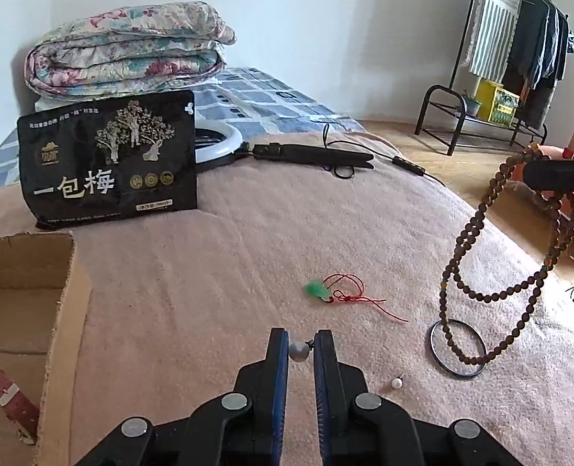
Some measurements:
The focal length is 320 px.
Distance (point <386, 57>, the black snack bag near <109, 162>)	1984 millimeters
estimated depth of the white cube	Not in frame
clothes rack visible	True
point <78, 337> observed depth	224 millimeters
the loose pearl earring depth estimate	237 millimeters
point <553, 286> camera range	371 millimeters
